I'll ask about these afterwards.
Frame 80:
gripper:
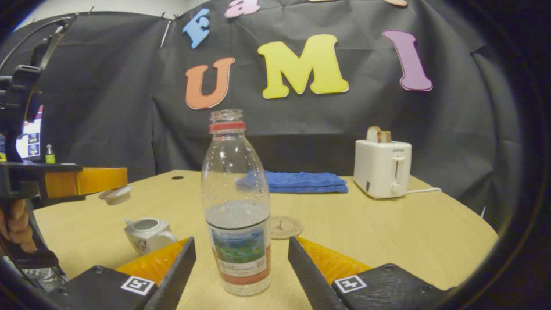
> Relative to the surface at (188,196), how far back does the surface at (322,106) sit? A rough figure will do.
0.15m
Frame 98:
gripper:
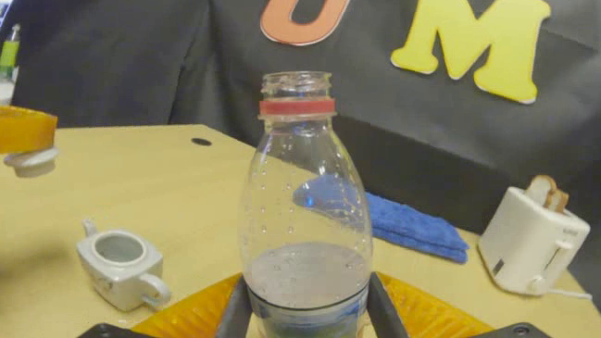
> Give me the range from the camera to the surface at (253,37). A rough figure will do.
0.88m
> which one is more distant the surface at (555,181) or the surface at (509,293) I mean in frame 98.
The surface at (555,181)
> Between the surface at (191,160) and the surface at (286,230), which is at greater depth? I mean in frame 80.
The surface at (191,160)
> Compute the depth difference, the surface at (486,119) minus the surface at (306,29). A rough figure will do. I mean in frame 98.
-0.25m
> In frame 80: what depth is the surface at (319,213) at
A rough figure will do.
0.39m
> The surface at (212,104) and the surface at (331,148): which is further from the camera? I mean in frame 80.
The surface at (212,104)
